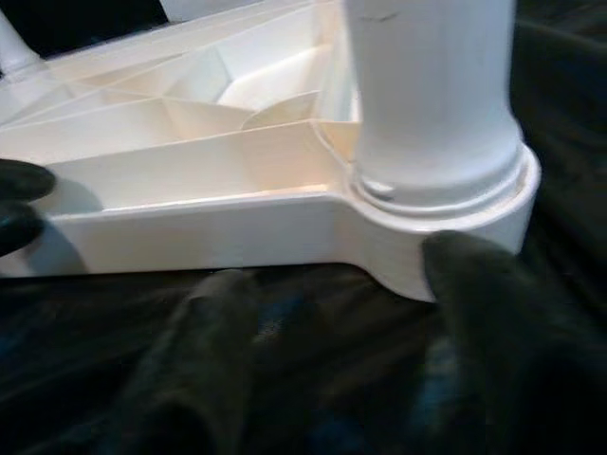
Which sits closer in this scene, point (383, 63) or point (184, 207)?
point (383, 63)

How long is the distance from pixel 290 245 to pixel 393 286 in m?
0.045

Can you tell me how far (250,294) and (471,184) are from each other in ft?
0.220

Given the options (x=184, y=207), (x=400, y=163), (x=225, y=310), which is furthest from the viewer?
(x=184, y=207)

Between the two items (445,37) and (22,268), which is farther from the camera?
(22,268)

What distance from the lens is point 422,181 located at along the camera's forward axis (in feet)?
0.351

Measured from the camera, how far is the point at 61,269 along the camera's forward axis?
7.32 inches

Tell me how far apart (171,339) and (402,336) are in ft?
0.278

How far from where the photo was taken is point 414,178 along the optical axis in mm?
107

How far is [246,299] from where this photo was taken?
9.5 centimetres

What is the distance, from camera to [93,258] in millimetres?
202

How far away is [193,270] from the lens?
18.4cm

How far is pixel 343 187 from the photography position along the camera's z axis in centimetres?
14.4

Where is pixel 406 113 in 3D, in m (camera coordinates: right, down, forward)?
(0.026, -0.028, 0.099)

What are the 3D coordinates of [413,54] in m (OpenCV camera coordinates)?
(0.025, -0.038, 0.087)

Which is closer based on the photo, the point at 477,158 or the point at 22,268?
the point at 477,158

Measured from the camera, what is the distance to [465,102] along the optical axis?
0.095 metres

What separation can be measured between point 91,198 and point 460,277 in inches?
6.16

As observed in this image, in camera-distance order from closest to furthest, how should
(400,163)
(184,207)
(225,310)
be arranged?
(225,310) < (400,163) < (184,207)

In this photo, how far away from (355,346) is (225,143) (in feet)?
0.312

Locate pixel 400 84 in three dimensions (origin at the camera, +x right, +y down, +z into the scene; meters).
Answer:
(0.023, -0.034, 0.094)

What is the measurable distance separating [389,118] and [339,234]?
61 millimetres

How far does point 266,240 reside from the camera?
15.7cm
